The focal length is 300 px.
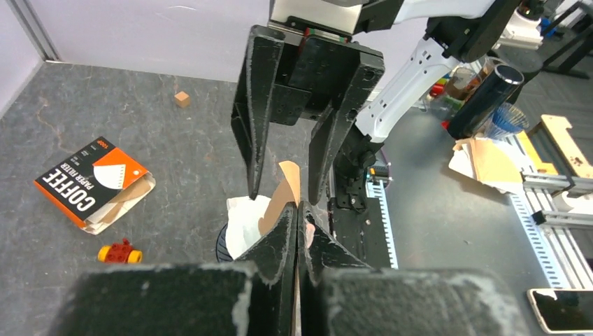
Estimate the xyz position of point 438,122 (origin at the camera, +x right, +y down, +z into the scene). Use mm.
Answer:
(396, -135, 867)

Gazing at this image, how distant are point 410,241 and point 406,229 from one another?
0.027 metres

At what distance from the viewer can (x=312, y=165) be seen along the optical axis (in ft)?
0.849

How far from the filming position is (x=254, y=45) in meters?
0.191

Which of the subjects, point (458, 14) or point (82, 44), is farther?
point (82, 44)

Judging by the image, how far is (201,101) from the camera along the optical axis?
760mm

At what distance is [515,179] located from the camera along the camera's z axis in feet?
2.387

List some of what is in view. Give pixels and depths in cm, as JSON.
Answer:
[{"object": "wooden cube", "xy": [182, 98], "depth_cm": 72.4}, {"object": "orange coffee filter box", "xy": [91, 182], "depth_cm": 52.9}]

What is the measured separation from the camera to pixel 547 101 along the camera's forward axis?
258.4 centimetres

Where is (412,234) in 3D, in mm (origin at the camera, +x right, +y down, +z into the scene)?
(239, 141, 646)

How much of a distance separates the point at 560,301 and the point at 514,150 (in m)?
0.364

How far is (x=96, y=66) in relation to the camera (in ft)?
2.510

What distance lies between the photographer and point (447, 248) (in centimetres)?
64.1

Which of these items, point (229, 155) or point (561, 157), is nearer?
point (229, 155)

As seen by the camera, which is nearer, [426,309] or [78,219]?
[426,309]

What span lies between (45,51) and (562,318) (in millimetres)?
1315

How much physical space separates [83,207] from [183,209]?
162mm

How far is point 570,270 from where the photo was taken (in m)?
0.663
